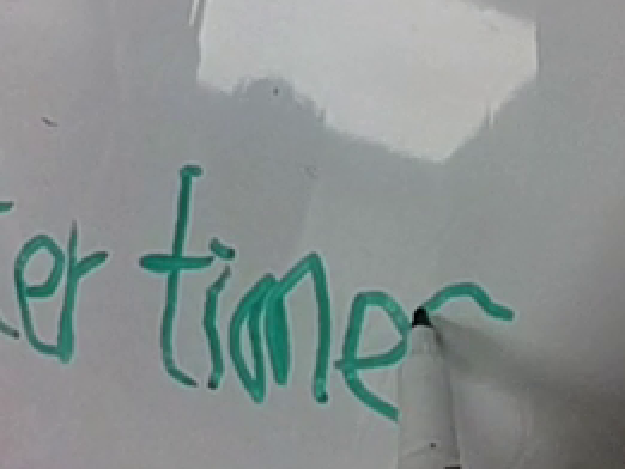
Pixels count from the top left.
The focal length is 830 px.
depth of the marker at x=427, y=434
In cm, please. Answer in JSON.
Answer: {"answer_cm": 11.2}
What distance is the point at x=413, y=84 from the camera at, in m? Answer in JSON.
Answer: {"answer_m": 0.125}
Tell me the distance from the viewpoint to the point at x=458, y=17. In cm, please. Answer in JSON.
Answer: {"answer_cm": 12.0}
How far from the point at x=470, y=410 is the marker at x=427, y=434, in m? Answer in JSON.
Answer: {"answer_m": 0.027}
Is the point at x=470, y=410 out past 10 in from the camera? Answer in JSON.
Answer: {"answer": false}
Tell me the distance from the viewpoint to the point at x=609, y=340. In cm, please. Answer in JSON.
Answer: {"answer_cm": 12.5}
